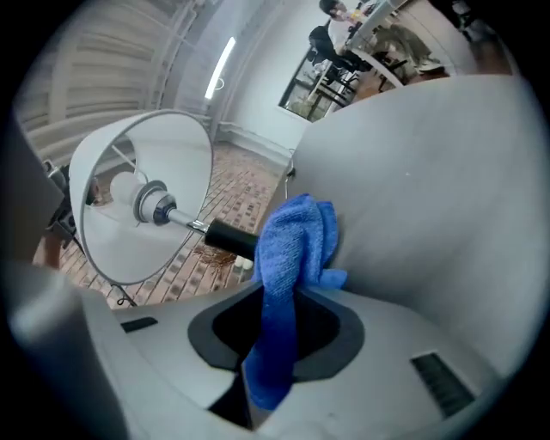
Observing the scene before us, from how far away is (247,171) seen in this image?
1973 mm

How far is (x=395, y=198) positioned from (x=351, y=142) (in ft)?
0.483

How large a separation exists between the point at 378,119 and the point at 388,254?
0.582 ft

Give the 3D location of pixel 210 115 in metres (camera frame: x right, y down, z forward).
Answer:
(-1.521, -2.400, 2.362)

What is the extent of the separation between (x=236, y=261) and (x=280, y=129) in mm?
3597

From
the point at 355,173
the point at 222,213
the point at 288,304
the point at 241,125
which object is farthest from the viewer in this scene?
the point at 241,125

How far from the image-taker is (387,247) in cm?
7.8

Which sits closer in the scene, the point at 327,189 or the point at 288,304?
the point at 288,304

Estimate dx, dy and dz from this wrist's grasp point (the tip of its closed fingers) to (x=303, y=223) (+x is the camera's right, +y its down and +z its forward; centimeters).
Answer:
(3.1, -4.8, 0.2)

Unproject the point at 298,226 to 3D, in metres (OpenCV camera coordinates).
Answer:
(0.019, 0.007, 0.107)

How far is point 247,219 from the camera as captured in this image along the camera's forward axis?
107.8 cm

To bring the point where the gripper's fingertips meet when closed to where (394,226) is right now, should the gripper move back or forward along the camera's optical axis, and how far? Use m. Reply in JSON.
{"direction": "back", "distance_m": 0.029}

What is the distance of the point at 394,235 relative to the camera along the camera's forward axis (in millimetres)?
75

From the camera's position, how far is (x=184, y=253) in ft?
2.028

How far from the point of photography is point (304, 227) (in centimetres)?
10.8

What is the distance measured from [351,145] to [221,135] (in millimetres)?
3796

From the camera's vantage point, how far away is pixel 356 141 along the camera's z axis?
16.3cm

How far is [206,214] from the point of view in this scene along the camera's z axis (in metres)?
0.916

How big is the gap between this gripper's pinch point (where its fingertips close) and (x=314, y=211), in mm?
72

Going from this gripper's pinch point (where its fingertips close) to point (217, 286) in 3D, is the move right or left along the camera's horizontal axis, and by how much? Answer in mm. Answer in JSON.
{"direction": "left", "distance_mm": 282}

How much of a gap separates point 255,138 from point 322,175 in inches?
139.72

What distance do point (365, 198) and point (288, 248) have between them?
96 mm

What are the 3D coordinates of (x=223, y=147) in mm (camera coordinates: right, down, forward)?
(-1175, -1595, 2583)

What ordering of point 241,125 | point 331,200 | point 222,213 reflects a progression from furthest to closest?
point 241,125 > point 222,213 > point 331,200

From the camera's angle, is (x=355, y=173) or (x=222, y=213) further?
(x=222, y=213)

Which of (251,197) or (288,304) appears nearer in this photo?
(288,304)

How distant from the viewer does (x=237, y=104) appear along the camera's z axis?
2.648m
